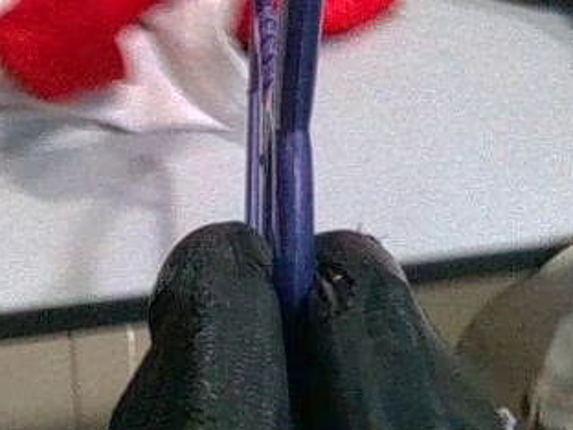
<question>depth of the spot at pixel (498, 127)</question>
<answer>0.380 m</answer>
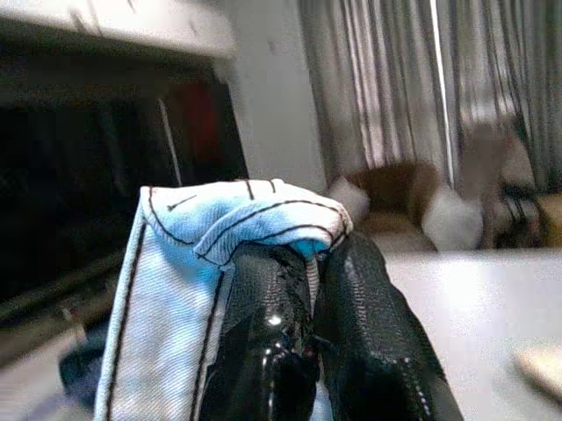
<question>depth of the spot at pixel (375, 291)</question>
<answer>0.068 m</answer>
